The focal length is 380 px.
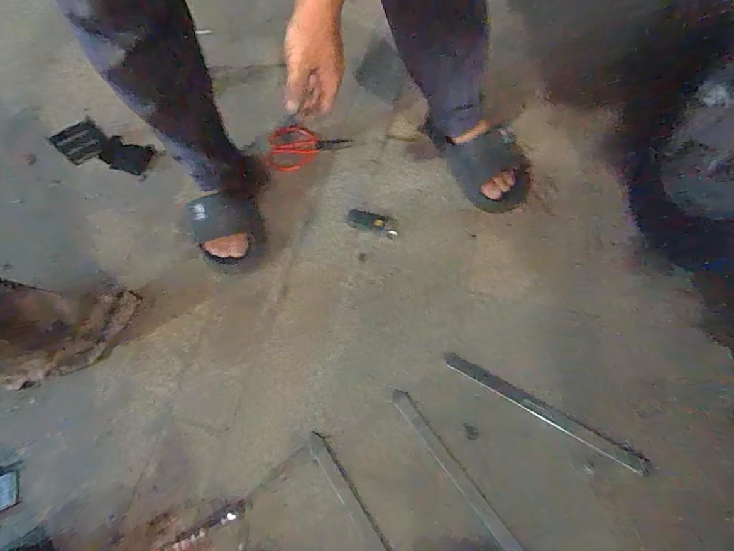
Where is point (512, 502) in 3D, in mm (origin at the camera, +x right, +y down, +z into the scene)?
(190, 297, 498)

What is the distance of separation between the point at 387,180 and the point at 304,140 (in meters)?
0.189

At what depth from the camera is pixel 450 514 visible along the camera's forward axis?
19.55 inches

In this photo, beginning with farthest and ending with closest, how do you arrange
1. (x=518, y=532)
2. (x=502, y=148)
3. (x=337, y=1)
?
1. (x=502, y=148)
2. (x=518, y=532)
3. (x=337, y=1)

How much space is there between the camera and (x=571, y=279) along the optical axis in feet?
2.110

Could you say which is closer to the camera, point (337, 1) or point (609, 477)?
point (337, 1)

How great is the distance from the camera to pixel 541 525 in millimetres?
484

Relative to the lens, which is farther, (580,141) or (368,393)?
(580,141)

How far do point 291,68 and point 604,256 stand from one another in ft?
1.885

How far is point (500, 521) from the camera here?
48.7 cm

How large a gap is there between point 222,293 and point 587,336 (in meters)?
0.600

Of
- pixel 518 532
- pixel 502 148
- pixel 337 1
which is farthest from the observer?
pixel 502 148

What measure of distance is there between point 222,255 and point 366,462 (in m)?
0.401

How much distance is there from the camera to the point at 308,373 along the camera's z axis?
0.580m

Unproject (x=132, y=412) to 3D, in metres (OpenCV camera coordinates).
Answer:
(-0.356, 0.207, 0.577)

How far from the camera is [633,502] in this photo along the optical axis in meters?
0.491

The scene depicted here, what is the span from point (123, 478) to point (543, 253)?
741 millimetres

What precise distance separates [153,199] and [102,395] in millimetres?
364

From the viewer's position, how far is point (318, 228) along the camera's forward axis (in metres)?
0.694

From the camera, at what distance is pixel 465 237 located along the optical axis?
664 millimetres

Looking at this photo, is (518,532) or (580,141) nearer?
(518,532)

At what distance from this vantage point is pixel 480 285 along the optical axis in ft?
2.084

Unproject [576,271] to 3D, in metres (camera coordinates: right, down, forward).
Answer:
(0.357, -0.007, 0.649)
